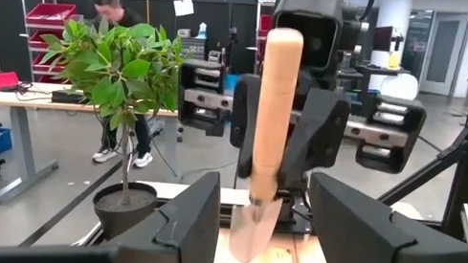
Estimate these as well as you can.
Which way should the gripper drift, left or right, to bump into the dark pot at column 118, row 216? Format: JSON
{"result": "left"}
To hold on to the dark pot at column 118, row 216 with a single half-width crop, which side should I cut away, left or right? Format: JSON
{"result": "right"}
